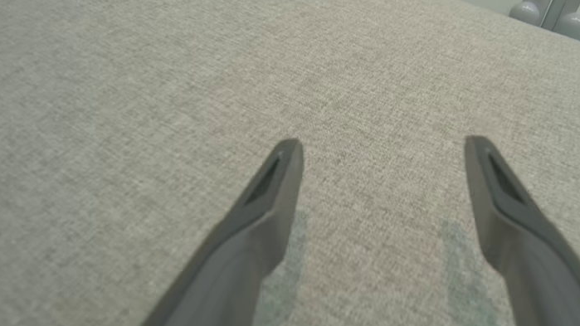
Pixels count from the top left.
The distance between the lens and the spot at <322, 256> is 12 cm.
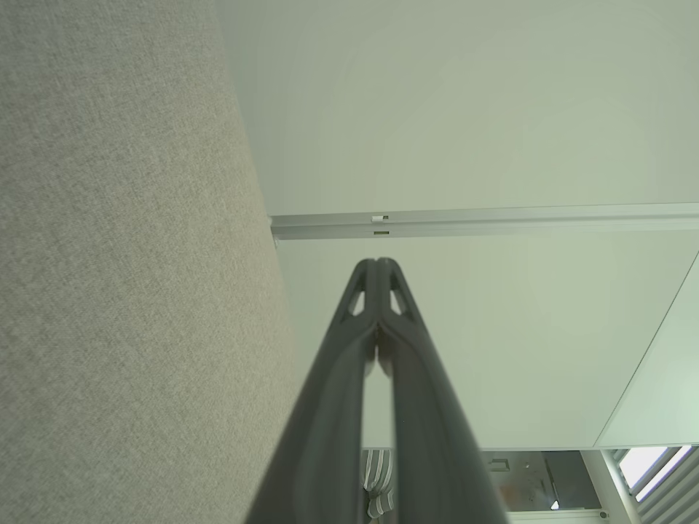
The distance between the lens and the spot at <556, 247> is 75 cm.
